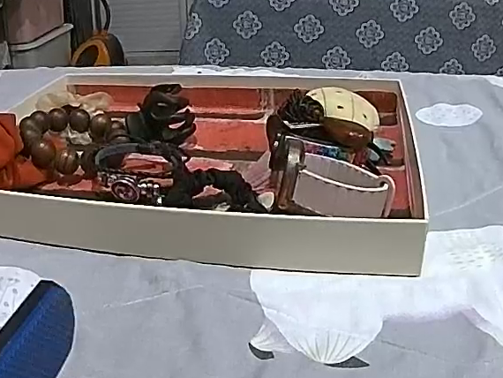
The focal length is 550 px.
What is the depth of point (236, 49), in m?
1.586
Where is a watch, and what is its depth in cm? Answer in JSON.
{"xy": [314, 182], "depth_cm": 30.7}
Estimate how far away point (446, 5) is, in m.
1.533
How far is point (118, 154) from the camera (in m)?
0.386
